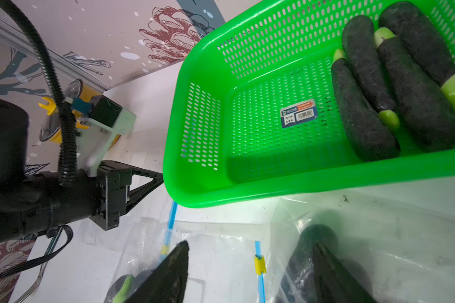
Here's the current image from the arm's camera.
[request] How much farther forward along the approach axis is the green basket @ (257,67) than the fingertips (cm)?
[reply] 29.0cm from the fingertips.
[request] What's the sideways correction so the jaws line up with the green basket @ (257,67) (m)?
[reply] I'd say 0.011m to the right.
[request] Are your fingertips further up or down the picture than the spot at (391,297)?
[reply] The fingertips are further up in the picture.
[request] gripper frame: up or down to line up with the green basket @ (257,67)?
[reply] Move the gripper up.
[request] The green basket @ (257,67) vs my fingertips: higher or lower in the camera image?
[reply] In the camera image, the green basket @ (257,67) appears higher than the fingertips.
